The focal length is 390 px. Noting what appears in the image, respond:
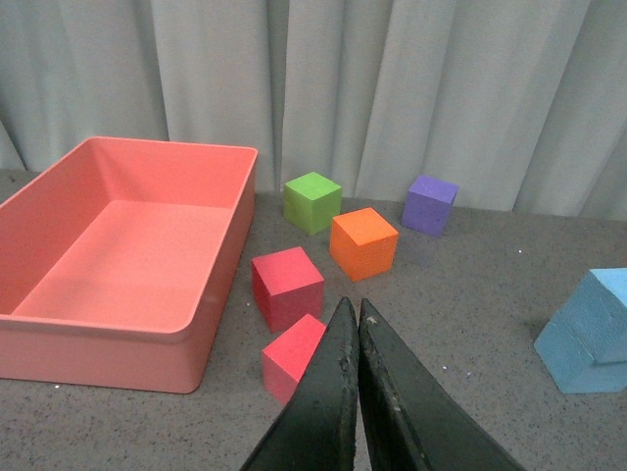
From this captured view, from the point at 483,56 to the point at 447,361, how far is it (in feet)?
1.301

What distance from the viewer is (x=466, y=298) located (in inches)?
18.89

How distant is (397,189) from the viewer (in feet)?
2.088

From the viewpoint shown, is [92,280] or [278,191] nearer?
[92,280]

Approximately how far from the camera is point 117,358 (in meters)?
0.317

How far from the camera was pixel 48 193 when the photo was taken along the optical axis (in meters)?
0.466

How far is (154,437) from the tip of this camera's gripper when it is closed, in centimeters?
30.2

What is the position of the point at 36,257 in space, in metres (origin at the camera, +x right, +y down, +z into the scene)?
(-0.322, 0.019, 0.451)

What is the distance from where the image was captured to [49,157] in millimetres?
673

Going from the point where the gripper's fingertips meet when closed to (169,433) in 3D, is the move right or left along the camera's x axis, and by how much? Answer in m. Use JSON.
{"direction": "left", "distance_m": 0.131}

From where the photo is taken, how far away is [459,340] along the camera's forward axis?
42.5 centimetres

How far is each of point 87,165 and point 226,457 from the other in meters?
0.436

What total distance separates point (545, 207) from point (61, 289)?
2.364ft

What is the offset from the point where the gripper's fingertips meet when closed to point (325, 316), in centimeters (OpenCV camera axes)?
(0.4, 6.6, 34.1)

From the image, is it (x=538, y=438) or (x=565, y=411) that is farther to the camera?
(x=565, y=411)

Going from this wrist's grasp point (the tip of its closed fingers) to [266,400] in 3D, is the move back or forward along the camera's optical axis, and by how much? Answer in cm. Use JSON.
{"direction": "forward", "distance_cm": 25.4}

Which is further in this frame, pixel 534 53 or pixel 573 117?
pixel 573 117

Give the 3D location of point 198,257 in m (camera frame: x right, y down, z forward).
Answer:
(-0.149, 0.021, 0.510)

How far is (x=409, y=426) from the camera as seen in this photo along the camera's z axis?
0.061 meters

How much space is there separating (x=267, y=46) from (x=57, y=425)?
49.6 cm

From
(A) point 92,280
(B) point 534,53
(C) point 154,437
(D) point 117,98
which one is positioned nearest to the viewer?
(C) point 154,437

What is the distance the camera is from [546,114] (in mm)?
556

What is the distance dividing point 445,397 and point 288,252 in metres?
0.373

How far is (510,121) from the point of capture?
1.818ft

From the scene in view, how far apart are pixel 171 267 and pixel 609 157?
66.6 cm

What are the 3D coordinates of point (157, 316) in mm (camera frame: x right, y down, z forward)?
(-170, 82, 427)

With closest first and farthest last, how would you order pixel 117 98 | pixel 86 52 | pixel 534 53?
pixel 534 53
pixel 86 52
pixel 117 98
